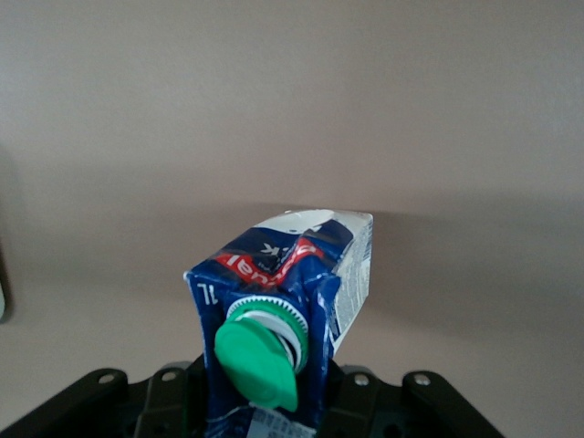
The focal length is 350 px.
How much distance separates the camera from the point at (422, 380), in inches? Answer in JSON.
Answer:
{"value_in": 4.0}
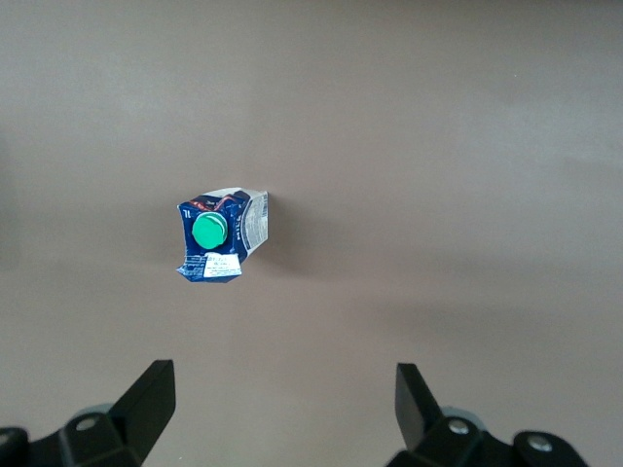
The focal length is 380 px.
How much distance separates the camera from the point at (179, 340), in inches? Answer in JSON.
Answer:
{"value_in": 23.1}
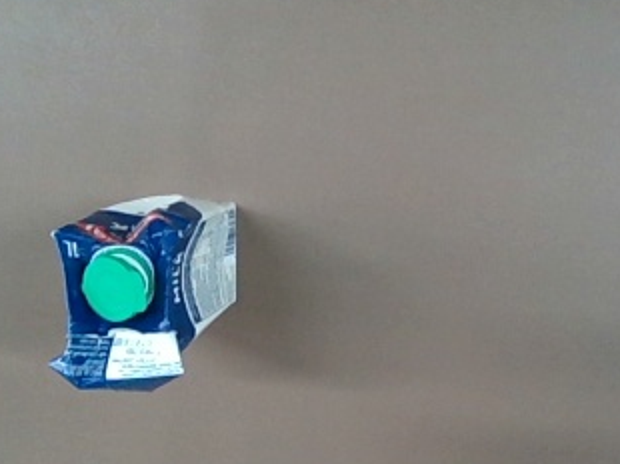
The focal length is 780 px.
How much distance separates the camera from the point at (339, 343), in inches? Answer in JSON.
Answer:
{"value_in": 21.7}
